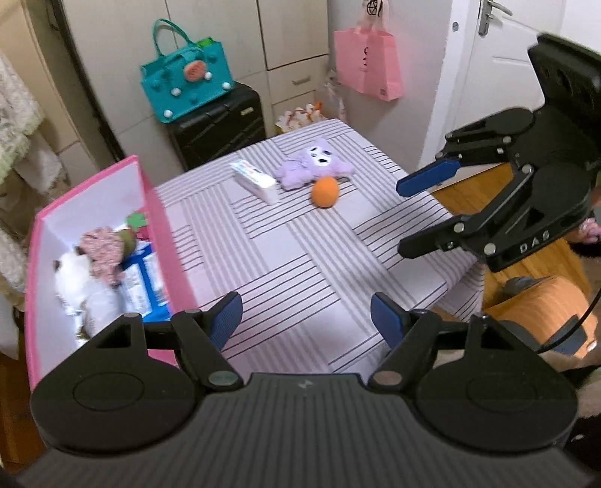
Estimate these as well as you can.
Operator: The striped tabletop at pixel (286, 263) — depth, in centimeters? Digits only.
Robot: 35.9
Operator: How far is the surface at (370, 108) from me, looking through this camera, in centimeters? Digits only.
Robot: 115.2
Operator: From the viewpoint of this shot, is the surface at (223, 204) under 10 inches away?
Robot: no
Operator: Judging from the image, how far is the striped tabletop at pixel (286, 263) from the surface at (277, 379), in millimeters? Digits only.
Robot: 302
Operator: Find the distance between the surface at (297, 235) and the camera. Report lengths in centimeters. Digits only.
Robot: 38.5
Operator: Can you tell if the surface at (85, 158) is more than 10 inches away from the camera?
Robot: yes
